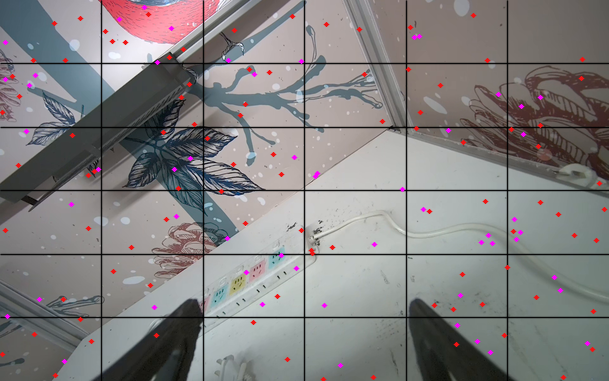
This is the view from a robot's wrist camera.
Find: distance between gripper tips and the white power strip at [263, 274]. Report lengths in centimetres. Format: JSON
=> {"estimate_cm": 29.1}
